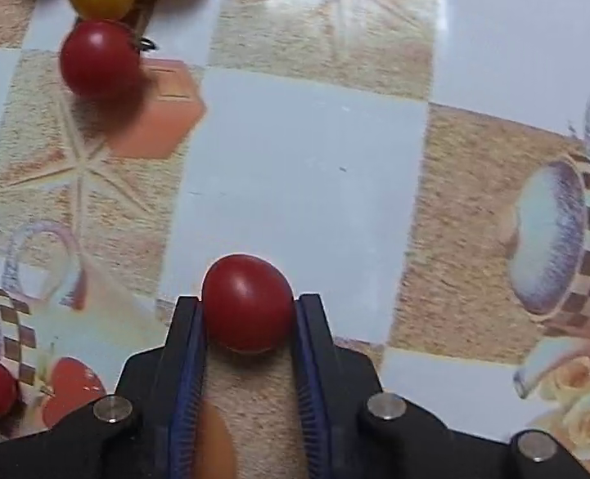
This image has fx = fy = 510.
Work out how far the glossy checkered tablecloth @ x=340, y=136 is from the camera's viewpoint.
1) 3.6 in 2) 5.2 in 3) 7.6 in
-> 2
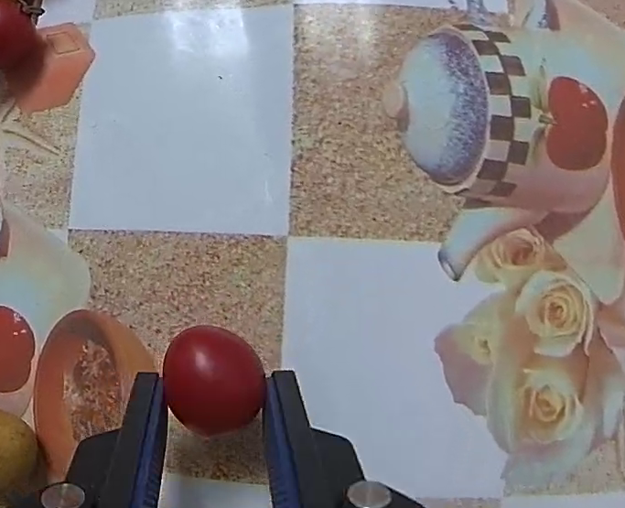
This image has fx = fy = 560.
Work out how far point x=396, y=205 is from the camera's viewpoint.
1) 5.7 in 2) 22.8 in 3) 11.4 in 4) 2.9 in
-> 1
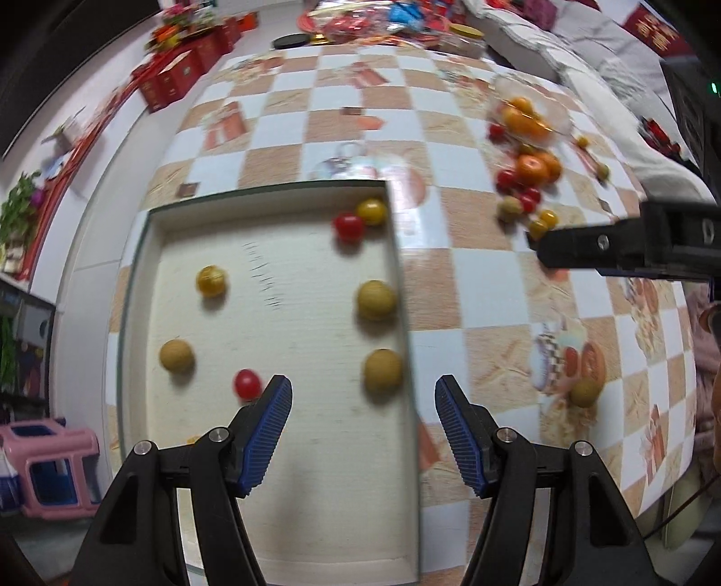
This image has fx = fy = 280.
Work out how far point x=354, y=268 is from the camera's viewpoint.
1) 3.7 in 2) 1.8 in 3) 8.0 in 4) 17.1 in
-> 3
